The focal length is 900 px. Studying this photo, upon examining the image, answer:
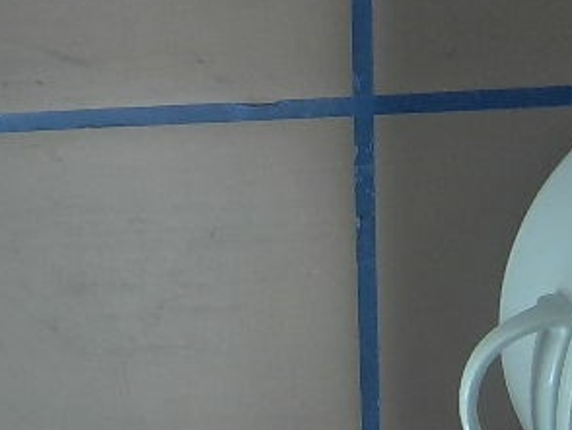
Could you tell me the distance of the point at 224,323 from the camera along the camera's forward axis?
481 millimetres

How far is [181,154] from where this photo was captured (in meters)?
0.455

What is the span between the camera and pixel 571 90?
441 mm

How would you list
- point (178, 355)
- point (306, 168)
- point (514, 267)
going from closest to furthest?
point (514, 267) → point (306, 168) → point (178, 355)

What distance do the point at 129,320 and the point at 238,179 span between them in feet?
0.324

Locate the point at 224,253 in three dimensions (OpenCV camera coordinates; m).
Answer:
(-0.032, 0.020, 0.470)

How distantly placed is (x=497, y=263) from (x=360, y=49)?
128 mm

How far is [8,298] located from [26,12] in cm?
15.6

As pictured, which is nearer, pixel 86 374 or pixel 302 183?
pixel 302 183

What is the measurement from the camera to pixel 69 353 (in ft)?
1.604

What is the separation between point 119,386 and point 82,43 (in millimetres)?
188

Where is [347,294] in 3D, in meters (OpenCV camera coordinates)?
(0.031, 0.041, 0.474)

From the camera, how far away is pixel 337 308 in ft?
1.563

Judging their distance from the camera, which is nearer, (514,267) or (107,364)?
(514,267)

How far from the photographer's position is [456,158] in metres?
0.452

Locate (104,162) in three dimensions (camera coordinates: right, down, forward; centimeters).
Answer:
(-9.4, -2.7, 45.8)

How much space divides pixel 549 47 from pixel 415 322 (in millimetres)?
151

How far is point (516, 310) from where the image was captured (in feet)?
1.317

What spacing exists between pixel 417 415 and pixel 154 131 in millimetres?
205

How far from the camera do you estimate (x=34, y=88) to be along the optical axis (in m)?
0.448

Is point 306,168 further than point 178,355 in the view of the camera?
No

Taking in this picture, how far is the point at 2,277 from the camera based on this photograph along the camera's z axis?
47.8cm

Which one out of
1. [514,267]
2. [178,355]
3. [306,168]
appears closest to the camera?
[514,267]
